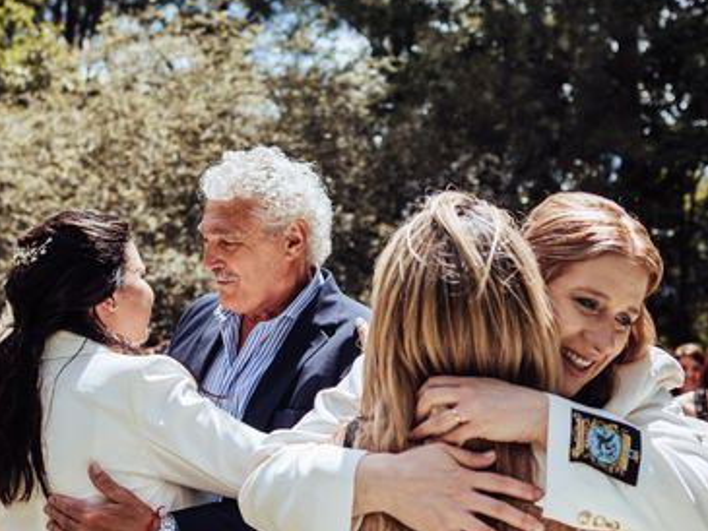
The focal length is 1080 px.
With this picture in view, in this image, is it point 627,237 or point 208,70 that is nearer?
point 627,237

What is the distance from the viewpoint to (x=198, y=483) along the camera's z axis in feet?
7.74

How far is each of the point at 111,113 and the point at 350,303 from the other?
484 inches

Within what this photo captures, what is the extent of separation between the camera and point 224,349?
3.29 m

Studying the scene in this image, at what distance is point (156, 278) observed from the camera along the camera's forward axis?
1300 centimetres

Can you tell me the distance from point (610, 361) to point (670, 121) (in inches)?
691

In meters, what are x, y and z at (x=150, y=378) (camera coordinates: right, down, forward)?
(-0.44, 0.24, 2.31)

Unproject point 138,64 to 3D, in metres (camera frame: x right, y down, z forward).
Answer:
(-3.05, -2.84, 15.54)

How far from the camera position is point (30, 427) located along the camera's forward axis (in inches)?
91.8

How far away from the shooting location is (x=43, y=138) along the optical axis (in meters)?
14.6

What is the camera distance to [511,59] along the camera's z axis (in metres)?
17.7

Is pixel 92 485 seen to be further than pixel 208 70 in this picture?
No

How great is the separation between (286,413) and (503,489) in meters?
1.36

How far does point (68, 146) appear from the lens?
1444 cm

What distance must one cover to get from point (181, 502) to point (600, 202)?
1.17 metres

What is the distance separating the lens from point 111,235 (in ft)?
8.24

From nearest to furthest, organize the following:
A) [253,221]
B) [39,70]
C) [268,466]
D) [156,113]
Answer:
[268,466], [253,221], [156,113], [39,70]

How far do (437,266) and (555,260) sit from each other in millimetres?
431

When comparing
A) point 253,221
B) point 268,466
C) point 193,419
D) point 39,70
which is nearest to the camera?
point 268,466

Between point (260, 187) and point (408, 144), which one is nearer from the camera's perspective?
point (260, 187)

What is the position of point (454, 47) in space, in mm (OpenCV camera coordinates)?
(1691, -3644, 18266)

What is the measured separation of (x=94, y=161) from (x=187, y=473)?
12542 millimetres

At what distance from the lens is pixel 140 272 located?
2598 mm
